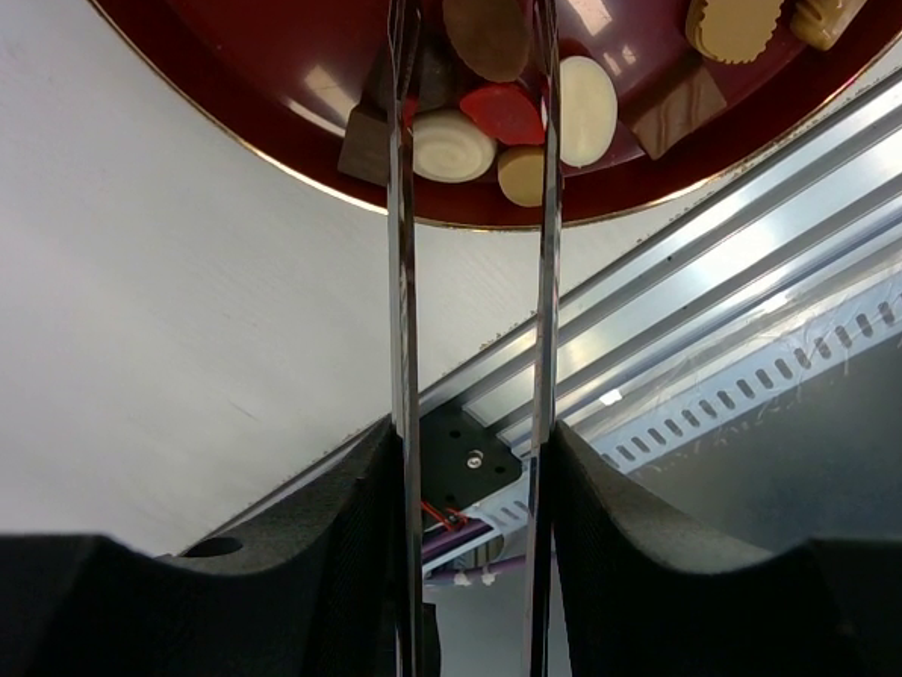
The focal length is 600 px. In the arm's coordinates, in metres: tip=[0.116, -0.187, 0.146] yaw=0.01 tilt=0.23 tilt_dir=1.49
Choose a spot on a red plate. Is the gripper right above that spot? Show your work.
Red plate: pixel (274, 64)
Where the gripper would land: (468, 236)
Offset right in the image ≈ -0.070 m
Offset up in the image ≈ 0.060 m
Image right, in the arm's axes = (cos(yaw), sin(yaw)) = (cos(0.01), sin(0.01)) = (1.000, 0.010)
Image up, in the arm's axes = (-sin(yaw), cos(yaw)) = (-0.010, 1.000)
Move = offset right · image right + offset up · image up = -0.070 · (1.000, 0.010) + 0.060 · (-0.010, 1.000) = (-0.071, 0.059) m
Goal = tip + move = (0.116, -0.187) + (-0.071, 0.059) = (0.045, -0.128) m
Distance to move = √((-0.071)² + 0.059²) = 0.092 m
Lined up (within 0.02 m)? 0.092 ≥ 0.02, so no
